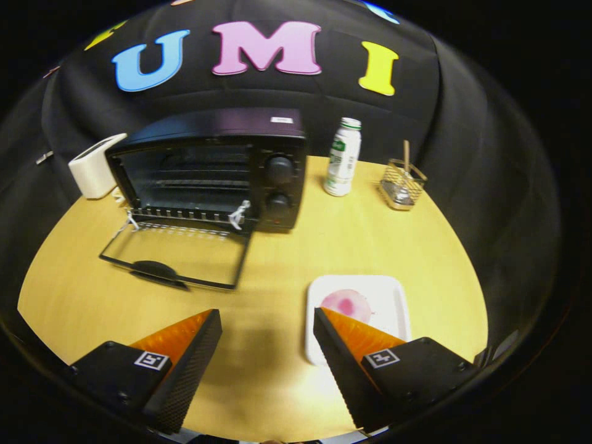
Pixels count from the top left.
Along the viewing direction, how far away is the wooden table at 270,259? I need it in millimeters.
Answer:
321
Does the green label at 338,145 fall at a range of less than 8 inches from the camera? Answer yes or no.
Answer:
No.
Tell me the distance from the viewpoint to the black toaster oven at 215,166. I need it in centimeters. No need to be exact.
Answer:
40
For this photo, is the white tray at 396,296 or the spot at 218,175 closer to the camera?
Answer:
white tray at 396,296
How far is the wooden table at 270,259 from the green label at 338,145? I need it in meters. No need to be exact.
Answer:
0.30
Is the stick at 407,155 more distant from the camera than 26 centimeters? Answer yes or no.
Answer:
Yes.
